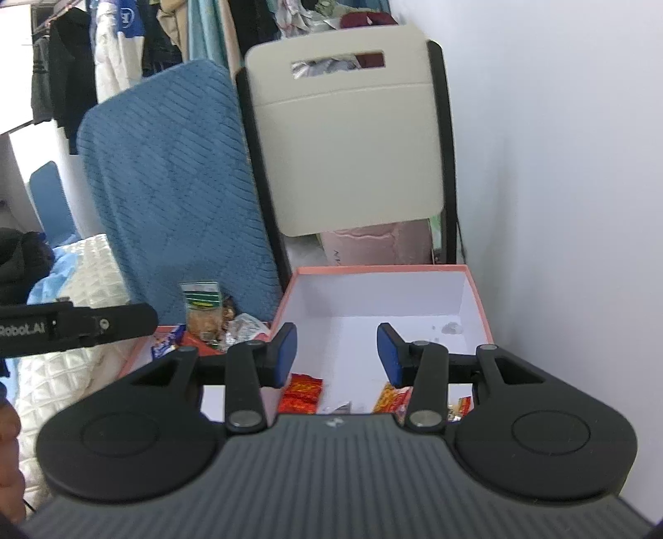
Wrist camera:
Which is the more faraway one, the spot at pixel (585,167) or the spot at pixel (165,399)?
a: the spot at pixel (585,167) b: the spot at pixel (165,399)

a

Work out which of the spot at pixel (438,176) and the spot at pixel (156,300) is closer to the camera.
a: the spot at pixel (438,176) b: the spot at pixel (156,300)

a

How far does the camera sit from the spot at pixel (175,210)?
a: 470 millimetres b: 264 millimetres c: 1485 millimetres d: 835 millimetres

a

depth of the spot at pixel (462,210)
a: 929 millimetres b: 444 millimetres

a

Please determine how far apart the spot at pixel (438,176) and the spot at pixel (585,167) are.
a: 406 millimetres b: 246 millimetres c: 149 millimetres

b

Estimate, in the real 3D scene, the distance from the spot at pixel (462,210) to the spot at pixel (458,328).
a: 1140 millimetres b: 258 millimetres c: 543 millimetres

c

